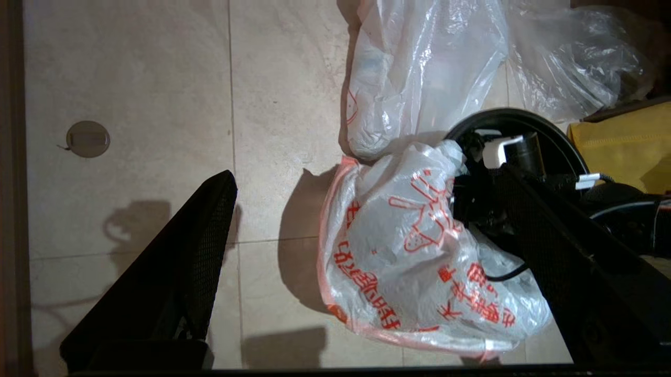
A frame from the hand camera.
The round floor drain at (88, 139) is at a depth of 21 inches.
The straight-line distance between the round floor drain at (88, 139) and the spot at pixel (346, 340) is 22 inches.
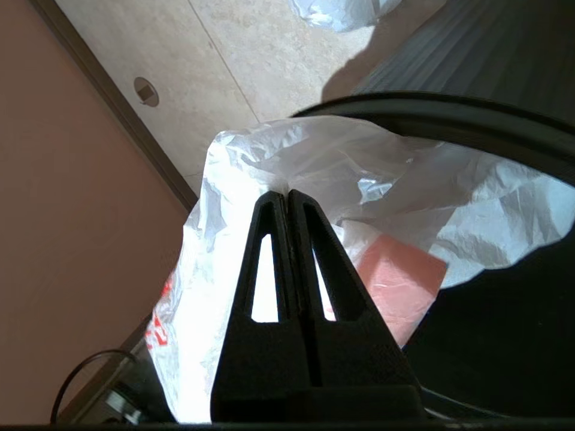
The spot at pixel (176, 225) is at a depth of 33 inches.
The straight-line distance between the spot at pixel (18, 244) and the spot at pixel (123, 345) is 11 inches.
